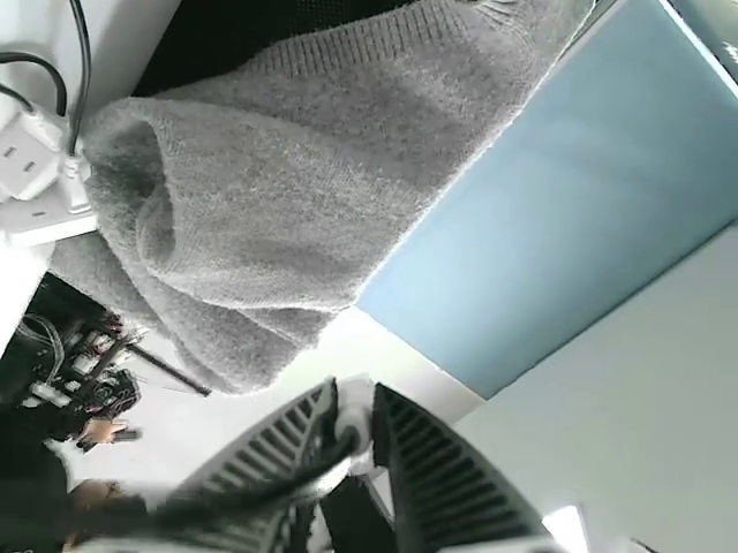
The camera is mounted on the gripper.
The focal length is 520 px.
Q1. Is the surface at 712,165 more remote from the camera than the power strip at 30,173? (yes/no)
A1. yes

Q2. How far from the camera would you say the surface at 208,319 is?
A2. approximately 30 cm

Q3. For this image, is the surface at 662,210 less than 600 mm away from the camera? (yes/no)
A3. no

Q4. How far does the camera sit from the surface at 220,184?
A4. approximately 24 cm

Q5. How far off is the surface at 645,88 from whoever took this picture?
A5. approximately 78 cm

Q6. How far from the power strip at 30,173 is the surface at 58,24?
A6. approximately 6 cm

